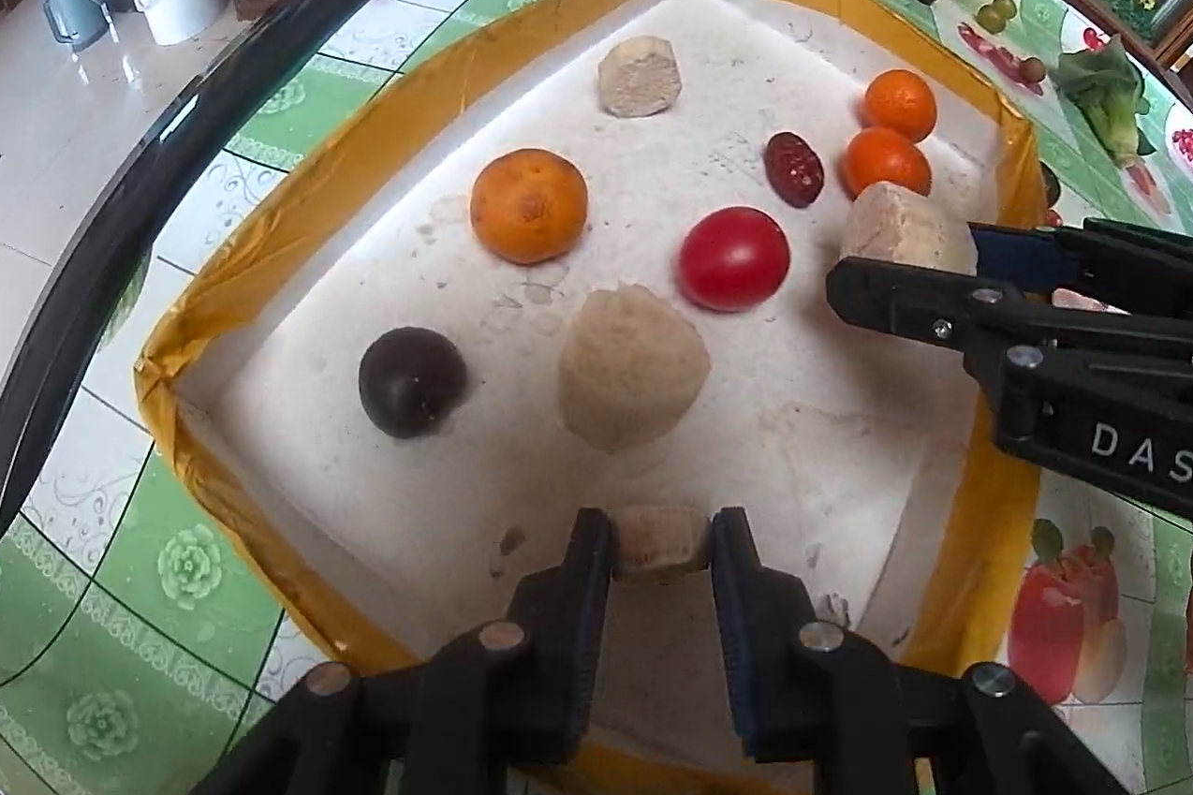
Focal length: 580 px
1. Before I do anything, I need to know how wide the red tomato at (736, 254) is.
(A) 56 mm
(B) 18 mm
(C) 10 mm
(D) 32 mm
D
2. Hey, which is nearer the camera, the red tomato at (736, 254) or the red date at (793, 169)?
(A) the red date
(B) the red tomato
B
